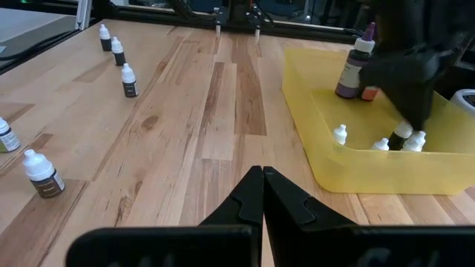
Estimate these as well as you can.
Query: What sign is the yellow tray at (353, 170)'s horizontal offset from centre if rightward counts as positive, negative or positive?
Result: positive
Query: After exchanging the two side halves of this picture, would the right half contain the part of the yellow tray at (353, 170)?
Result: no
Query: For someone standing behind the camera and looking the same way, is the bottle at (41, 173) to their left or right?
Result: left
